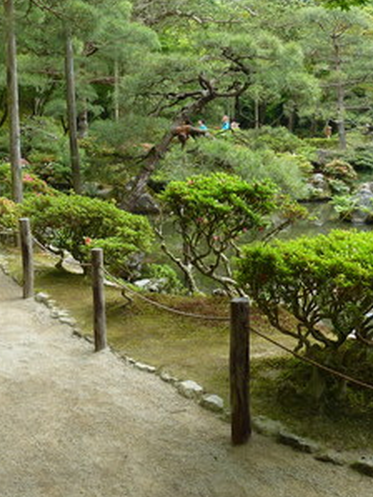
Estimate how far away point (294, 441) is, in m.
2.990
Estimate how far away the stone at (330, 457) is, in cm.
286.2
